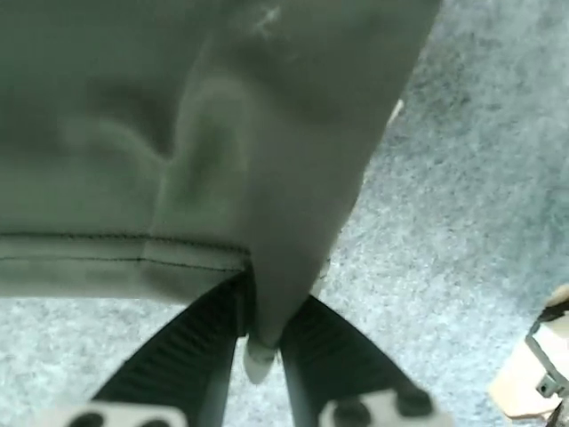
Operator: What's the depth to the stitched hem at (125, 250) (centimeters)? Leave out the unit.
Robot: 12.4
Operator: What's the depth to the surface at (43, 131) (centimeters)? Leave out the unit.
Robot: 10.5
Operator: What's the depth to the surface at (558, 51) (centimeters)? Leave out the unit.
Robot: 14.2
Operator: What's the depth to the surface at (318, 309) (centimeters)? Leave out the unit.
Robot: 11.3
Operator: What's the depth to the surface at (135, 335) (centimeters)? Leave out the unit.
Robot: 14.8
